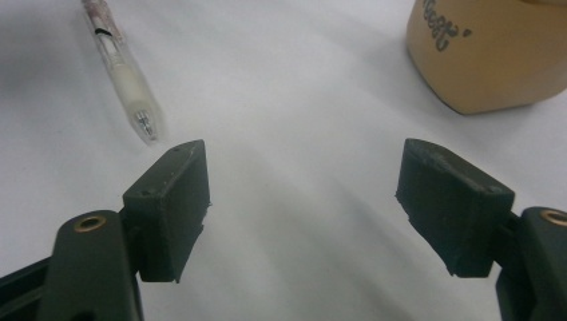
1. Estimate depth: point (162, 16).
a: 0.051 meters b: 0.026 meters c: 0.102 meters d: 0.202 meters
d
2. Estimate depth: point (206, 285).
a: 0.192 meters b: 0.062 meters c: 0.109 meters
c
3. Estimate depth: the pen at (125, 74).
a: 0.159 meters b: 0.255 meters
a
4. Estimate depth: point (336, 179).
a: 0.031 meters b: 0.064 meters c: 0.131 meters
c
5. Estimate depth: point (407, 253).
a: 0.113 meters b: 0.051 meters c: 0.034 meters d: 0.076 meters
a
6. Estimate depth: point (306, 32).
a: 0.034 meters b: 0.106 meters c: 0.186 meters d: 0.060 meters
c
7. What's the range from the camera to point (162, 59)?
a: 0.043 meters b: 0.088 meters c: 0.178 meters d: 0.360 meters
c
